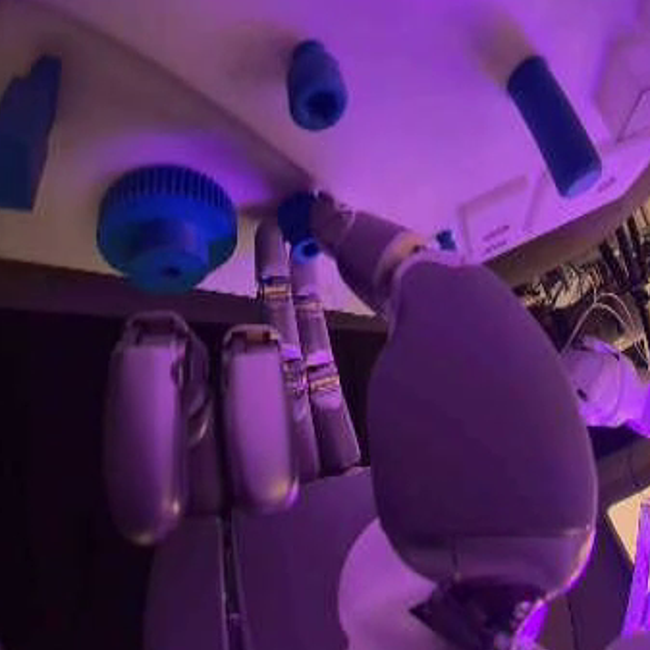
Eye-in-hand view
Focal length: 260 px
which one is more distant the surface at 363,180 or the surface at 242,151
The surface at 363,180.
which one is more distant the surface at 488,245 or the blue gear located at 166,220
The surface at 488,245.
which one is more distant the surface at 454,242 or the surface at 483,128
The surface at 454,242.
